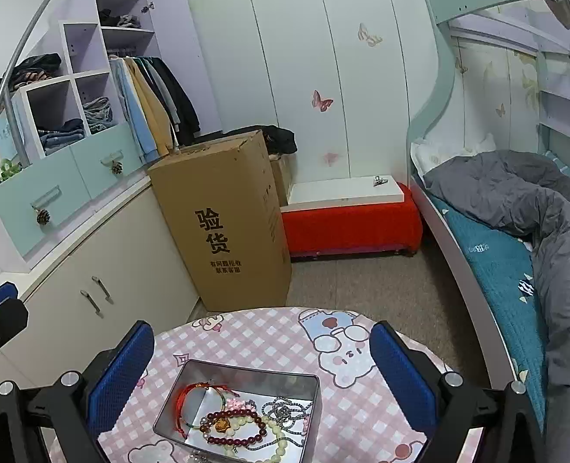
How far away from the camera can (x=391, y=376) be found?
0.277 feet

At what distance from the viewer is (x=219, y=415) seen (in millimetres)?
237

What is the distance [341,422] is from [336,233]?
1226 millimetres

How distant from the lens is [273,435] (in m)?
0.215

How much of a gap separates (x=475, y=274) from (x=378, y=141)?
3.294 feet

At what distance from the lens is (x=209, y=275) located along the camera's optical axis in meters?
1.224

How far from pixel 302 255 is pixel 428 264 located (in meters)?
0.742

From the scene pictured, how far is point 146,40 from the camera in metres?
1.151

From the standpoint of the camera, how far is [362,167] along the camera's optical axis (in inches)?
61.78

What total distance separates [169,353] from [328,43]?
1555 mm

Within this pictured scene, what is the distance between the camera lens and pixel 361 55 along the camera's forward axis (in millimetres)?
1211

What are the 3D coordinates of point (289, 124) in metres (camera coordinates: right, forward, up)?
(0.037, 1.491, 0.631)

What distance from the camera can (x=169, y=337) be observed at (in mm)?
356

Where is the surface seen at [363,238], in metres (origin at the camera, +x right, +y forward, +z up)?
(0.422, 1.408, -0.033)

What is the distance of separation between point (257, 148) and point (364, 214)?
2.071ft

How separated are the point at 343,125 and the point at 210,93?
78.9cm

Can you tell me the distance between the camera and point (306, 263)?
157.5 centimetres

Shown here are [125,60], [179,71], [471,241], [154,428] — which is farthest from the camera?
[179,71]

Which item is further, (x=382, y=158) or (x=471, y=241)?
(x=382, y=158)

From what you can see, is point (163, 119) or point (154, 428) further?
point (163, 119)

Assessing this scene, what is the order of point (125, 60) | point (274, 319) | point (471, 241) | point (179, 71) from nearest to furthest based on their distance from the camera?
point (274, 319) < point (471, 241) < point (125, 60) < point (179, 71)

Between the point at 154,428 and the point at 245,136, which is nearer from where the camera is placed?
the point at 154,428

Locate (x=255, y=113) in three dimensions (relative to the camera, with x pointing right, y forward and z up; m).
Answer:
(-0.165, 1.473, 0.702)
